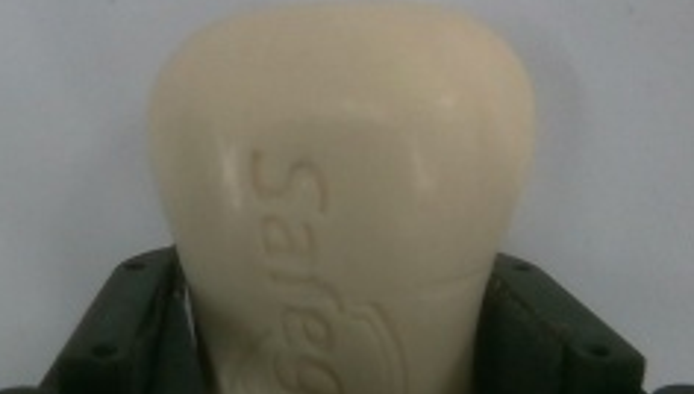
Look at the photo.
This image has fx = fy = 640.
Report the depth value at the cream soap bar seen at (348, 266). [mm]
Approximately 77 mm
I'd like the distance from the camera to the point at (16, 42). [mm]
Approximately 107 mm
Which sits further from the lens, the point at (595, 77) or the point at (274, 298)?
The point at (595, 77)
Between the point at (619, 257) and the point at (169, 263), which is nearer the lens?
The point at (169, 263)
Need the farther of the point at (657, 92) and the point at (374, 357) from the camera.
The point at (657, 92)
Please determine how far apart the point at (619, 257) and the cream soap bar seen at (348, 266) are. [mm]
Approximately 60 mm
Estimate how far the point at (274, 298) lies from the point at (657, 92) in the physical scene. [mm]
Approximately 73 mm
